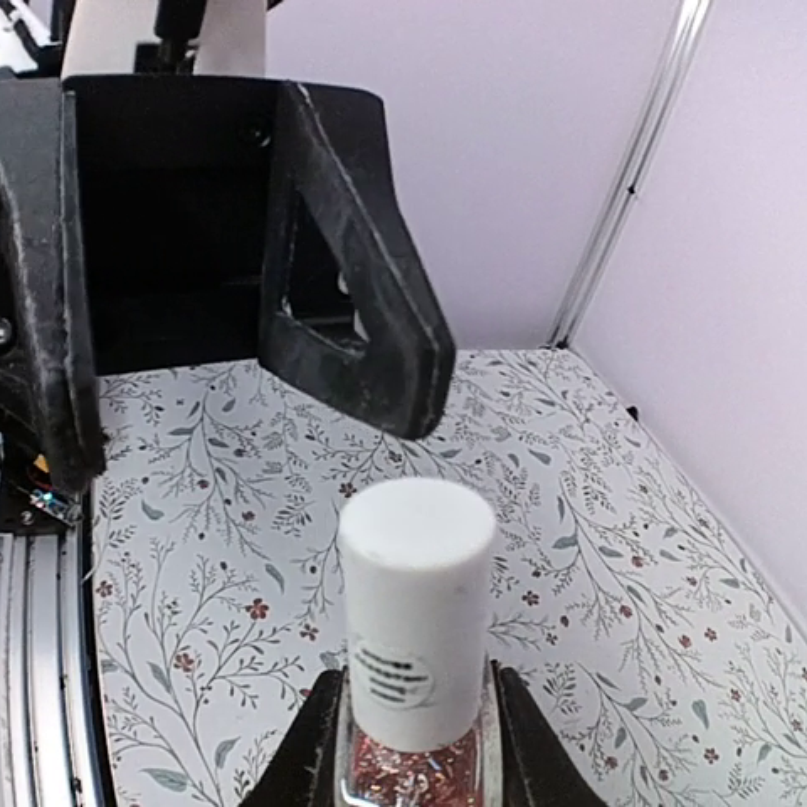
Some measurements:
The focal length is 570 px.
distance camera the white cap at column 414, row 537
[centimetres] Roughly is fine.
Depth: 5 centimetres.
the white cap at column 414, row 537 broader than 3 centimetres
no
